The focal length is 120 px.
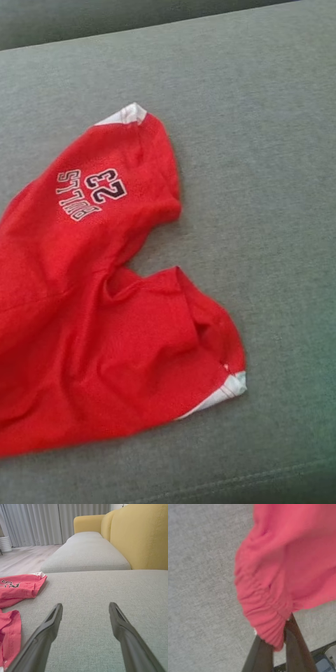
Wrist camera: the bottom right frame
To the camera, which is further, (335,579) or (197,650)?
(197,650)

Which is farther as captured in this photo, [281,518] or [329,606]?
[329,606]

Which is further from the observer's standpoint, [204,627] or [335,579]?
[204,627]

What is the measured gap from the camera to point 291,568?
91 mm

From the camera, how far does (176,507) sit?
98 mm

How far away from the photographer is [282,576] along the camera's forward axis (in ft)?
0.28

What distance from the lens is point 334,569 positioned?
9.1cm

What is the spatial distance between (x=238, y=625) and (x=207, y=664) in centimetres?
5.1

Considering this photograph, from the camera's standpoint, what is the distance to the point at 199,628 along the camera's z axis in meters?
0.11

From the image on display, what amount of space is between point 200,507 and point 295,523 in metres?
0.07

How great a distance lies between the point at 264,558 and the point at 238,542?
1.11 inches

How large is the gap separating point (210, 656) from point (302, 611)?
0.309 ft

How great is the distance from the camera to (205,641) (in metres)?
0.12

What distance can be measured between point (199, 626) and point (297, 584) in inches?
3.49

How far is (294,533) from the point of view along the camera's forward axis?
3.14 inches

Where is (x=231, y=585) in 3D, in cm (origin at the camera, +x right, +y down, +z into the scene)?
(-1.6, -0.2, 10.5)

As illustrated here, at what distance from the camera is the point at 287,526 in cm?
8.0

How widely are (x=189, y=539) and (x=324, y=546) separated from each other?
3.94 inches

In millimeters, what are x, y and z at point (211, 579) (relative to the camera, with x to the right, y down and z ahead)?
(-30, -6, 104)

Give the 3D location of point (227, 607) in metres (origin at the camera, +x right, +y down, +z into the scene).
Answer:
(-0.019, 0.017, 0.108)

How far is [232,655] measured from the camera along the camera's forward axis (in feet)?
0.39
